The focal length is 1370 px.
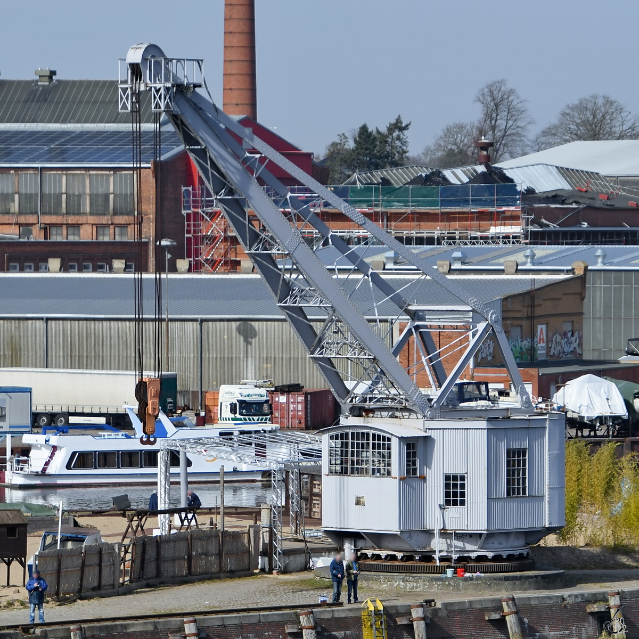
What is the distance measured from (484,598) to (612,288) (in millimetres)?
48102

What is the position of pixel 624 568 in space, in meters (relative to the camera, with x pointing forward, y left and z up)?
(35.91, -7.97, -6.51)

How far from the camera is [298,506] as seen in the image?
38.1 m

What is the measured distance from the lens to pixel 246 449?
3897 cm

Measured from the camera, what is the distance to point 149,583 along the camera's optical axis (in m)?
31.7

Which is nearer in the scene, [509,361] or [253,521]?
[509,361]

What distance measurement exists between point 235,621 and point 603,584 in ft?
35.0

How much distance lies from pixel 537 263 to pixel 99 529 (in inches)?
1587

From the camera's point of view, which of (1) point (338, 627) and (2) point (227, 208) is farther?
(2) point (227, 208)

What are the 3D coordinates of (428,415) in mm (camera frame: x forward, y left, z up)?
(32062, -2555, -2232)

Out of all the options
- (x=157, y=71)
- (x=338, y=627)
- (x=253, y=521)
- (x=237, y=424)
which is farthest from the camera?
(x=237, y=424)

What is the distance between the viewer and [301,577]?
33094 mm

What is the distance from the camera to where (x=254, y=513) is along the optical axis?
126ft

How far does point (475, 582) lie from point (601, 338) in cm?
4602

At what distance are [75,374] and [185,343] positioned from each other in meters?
5.90

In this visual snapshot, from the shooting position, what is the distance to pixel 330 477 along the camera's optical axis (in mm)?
32375

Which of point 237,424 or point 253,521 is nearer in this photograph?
point 253,521

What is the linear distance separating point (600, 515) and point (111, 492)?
21232mm

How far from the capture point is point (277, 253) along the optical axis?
1315 inches

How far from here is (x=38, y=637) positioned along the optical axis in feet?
82.2

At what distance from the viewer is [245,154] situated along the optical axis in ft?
110

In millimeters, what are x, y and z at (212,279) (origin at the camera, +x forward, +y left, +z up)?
(76812, 6003, 2219)

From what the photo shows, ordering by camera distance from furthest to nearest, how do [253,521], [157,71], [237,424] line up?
[237,424] > [253,521] > [157,71]
